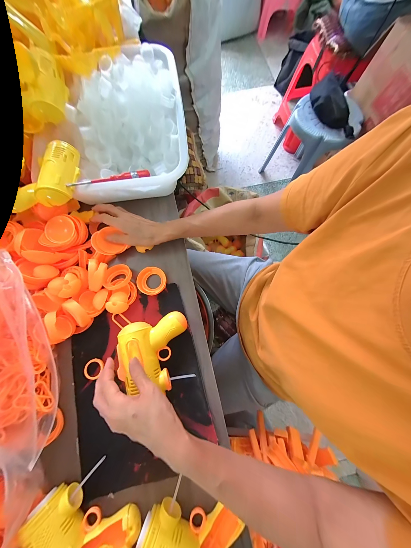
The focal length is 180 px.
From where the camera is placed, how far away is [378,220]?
15.7 cm

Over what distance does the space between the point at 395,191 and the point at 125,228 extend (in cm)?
37.4

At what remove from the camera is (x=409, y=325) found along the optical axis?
12.2cm

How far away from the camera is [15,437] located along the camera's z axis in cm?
27.6

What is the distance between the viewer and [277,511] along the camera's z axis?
0.667ft

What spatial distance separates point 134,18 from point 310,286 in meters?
0.91

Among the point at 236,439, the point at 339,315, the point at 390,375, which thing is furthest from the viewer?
the point at 236,439

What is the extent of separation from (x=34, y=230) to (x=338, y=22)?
5.987 feet

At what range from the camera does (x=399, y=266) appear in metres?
0.14

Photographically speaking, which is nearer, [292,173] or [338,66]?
[338,66]

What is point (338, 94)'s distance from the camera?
80.8cm

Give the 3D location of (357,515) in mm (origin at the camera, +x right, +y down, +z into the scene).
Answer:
(158, 251, 184)

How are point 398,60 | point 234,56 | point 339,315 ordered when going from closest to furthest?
point 339,315 < point 398,60 < point 234,56

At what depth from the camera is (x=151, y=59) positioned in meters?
0.41

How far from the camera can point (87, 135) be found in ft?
1.17

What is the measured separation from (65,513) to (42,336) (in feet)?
0.85

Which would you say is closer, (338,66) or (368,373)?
(368,373)

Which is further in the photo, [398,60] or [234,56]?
[234,56]

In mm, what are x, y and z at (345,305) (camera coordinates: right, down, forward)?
(137, 31, 172)

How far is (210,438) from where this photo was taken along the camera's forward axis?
0.30m

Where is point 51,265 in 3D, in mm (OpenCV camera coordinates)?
(-296, -17, 338)

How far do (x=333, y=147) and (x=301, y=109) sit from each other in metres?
0.25

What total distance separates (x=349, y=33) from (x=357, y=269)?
1.51 meters
